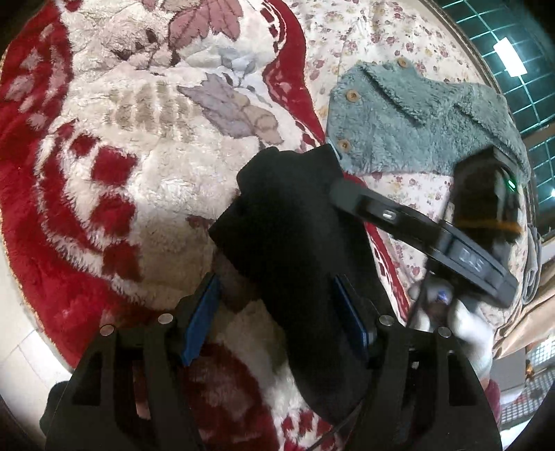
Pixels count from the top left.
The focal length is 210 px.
Query: Tell me how far into the scene the surface at (257, 382) sits, measured from the camera. Reply in plain English.
Result: The surface at (257, 382) is at a depth of 9.7 cm.
Query: Is the surface at (230, 100) nearer to the point the photo was taken from than the surface at (383, 247)?
Result: yes
Query: Measure the straight-line distance from the surface at (383, 247) to the surface at (232, 105). Reply in plain English.
Result: In the real scene, the surface at (383, 247) and the surface at (232, 105) are separated by 40.2 cm, point to point.
Query: How far into the scene is the surface at (203, 166), counting from the camera? Reply in plain English.
Result: The surface at (203, 166) lies at roughly 14.5 cm from the camera.
Query: What distance is the surface at (232, 105) from the camera at? Reply in plain English.
Result: In this image, the depth of the surface at (232, 105) is roughly 20.3 cm.
Query: For this image, is the camera closer to the surface at (258, 69) or not, when compared with the surface at (318, 78)?
Result: yes
